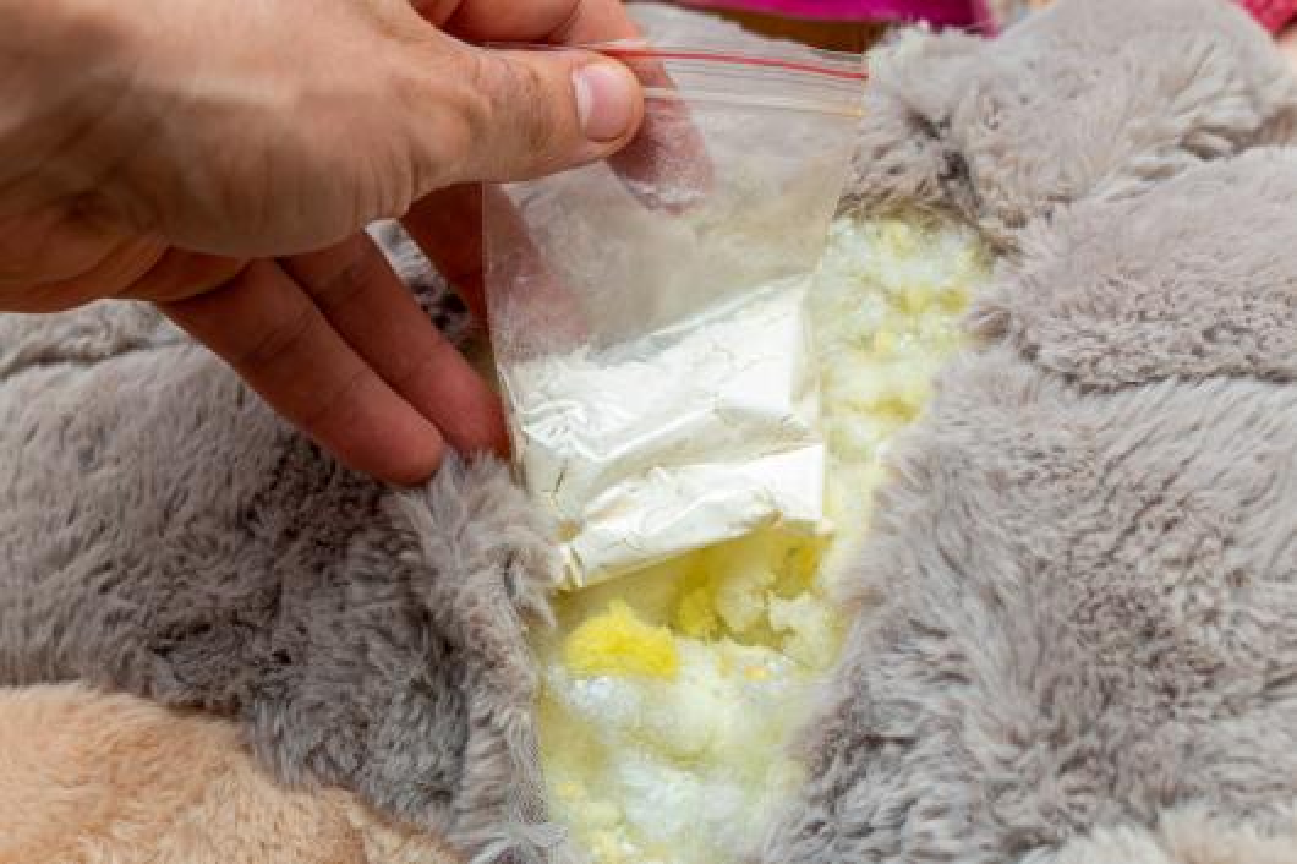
Q1. I'd like to know the width of the clear plastic bag @ [676, 309]. Reply in plain English.
A1. 6.5cm or so.

Q2. How long is the clear plastic bag @ [676, 309] from one end to the other? Reply in plain English.
A2. Best guess, 10.7cm.

Q3. Figure out the length of the white powder. Reply in plain English.
A3. I'd put the white powder at 5.8cm.

